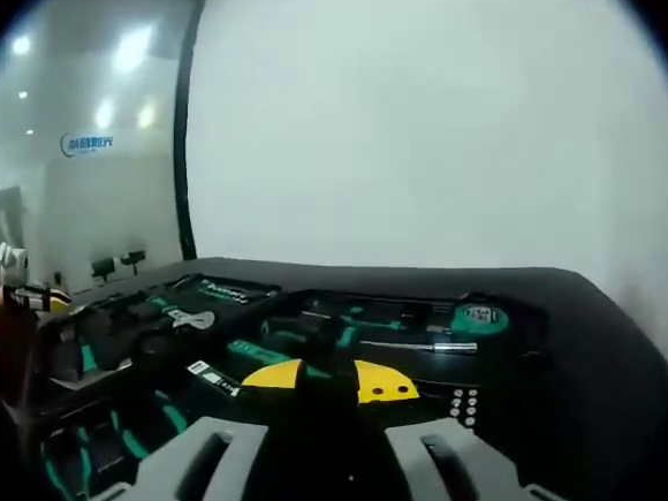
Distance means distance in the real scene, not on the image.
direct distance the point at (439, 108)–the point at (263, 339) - 502 mm
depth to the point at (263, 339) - 210 mm
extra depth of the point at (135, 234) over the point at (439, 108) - 333 mm
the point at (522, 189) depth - 357 mm
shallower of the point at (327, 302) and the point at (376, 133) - the point at (327, 302)
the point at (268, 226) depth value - 690 mm
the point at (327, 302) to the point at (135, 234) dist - 910 mm
